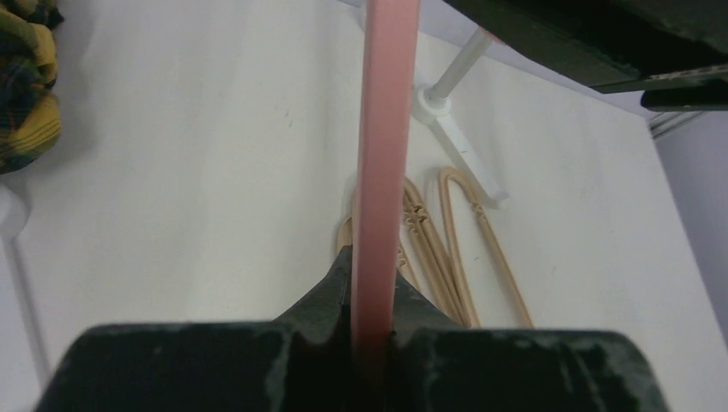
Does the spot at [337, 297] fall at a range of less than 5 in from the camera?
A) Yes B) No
A)
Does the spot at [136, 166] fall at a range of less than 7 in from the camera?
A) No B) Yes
A)
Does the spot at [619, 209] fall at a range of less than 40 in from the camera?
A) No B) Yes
B)
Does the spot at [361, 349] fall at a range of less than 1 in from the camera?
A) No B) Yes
A)
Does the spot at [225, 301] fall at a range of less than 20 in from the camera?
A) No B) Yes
B)
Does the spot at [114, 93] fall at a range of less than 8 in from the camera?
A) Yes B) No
B)
